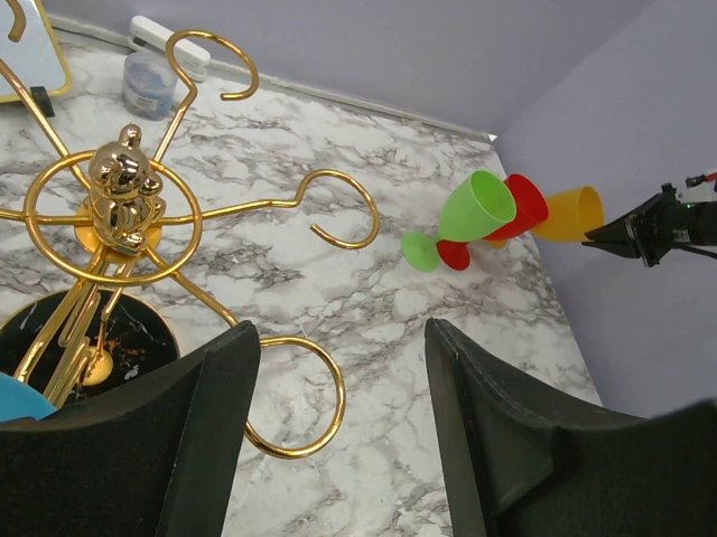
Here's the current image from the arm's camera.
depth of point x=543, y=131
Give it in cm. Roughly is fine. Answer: The camera is 94 centimetres from point x=543, y=131.
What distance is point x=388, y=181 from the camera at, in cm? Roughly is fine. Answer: Close to 75 centimetres.
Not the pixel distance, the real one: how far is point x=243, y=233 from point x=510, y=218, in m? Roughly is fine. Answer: Somewhere around 0.35 metres.
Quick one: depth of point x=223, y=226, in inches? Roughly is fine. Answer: Roughly 21 inches from the viewpoint.
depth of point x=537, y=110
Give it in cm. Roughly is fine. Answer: It's roughly 96 centimetres from the lens.
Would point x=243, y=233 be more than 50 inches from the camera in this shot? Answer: No
